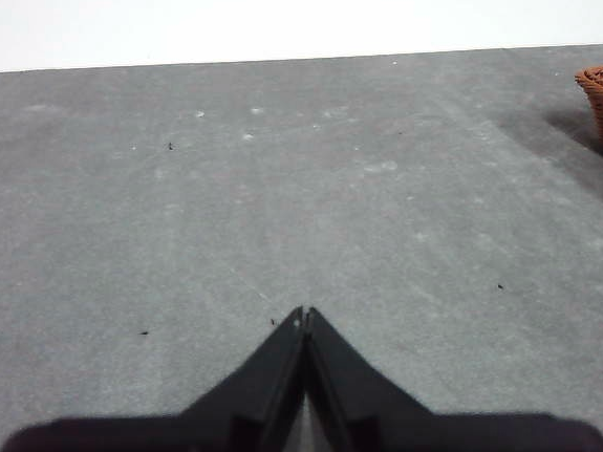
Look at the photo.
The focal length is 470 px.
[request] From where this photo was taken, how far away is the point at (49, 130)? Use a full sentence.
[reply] The photo places the point at (49, 130) at a depth of 49.4 centimeters.
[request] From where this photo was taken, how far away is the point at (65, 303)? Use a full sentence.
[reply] The photo places the point at (65, 303) at a depth of 28.9 centimeters.
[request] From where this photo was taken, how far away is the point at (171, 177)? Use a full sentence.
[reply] The photo places the point at (171, 177) at a depth of 41.5 centimeters.
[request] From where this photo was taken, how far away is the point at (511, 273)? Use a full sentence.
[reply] The photo places the point at (511, 273) at a depth of 31.3 centimeters.
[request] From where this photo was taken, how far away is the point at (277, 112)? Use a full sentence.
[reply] The photo places the point at (277, 112) at a depth of 53.6 centimeters.
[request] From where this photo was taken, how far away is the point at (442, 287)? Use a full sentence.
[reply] The photo places the point at (442, 287) at a depth of 30.1 centimeters.
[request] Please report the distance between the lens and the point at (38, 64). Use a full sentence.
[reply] From where the picture was taken, the point at (38, 64) is about 65.7 centimeters away.
